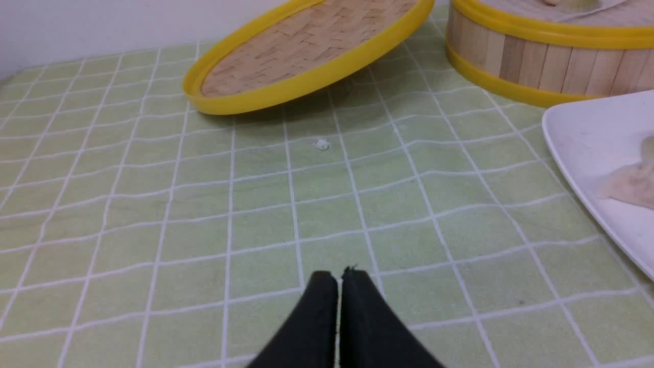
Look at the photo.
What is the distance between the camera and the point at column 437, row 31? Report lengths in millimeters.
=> approximately 537 mm
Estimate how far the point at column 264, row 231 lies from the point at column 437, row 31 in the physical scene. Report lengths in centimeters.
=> approximately 34.3 cm
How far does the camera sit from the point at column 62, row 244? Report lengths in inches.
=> approximately 13.4 in
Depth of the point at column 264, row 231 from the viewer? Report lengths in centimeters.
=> approximately 33.1 cm
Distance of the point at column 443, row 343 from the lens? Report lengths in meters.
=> approximately 0.254 m
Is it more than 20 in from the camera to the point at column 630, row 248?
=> no
